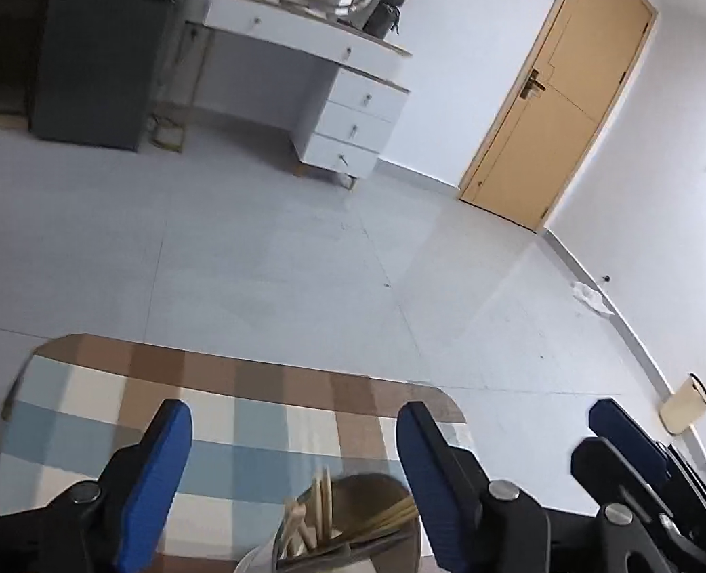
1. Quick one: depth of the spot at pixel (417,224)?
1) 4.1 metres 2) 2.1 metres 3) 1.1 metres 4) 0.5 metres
2)
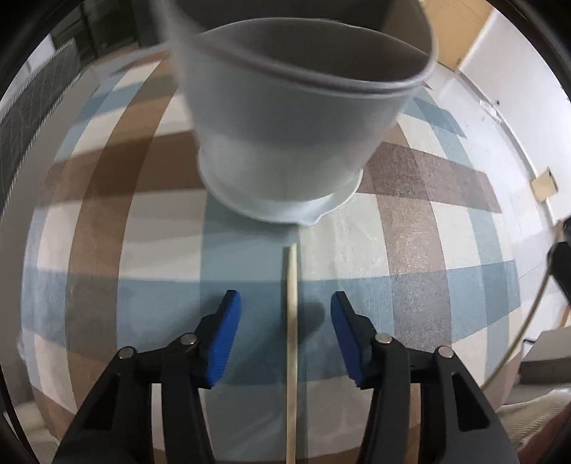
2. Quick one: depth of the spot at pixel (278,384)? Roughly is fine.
0.1 metres.
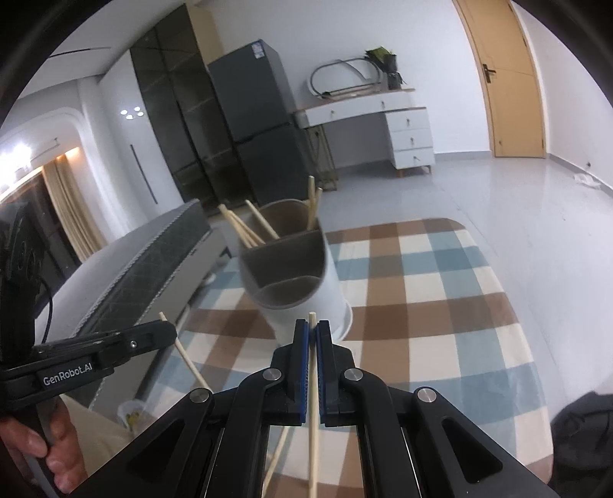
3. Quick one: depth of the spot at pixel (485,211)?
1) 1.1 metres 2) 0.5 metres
1)
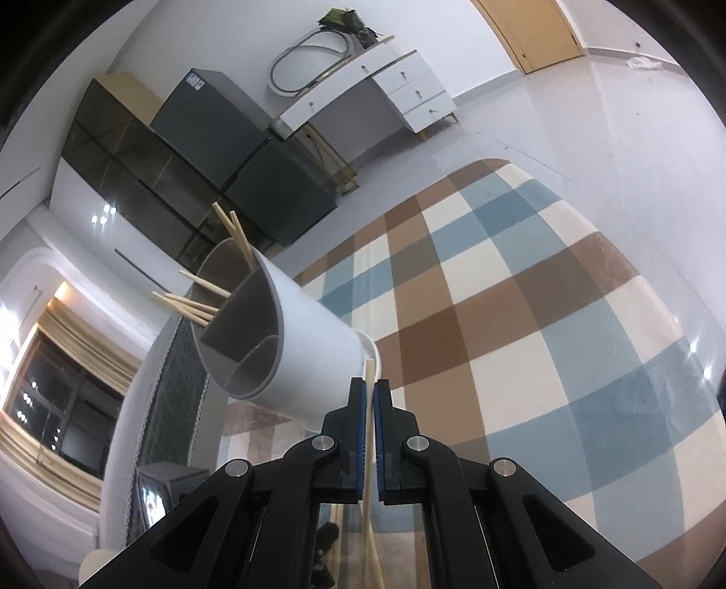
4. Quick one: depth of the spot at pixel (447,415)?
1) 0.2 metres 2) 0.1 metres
1)
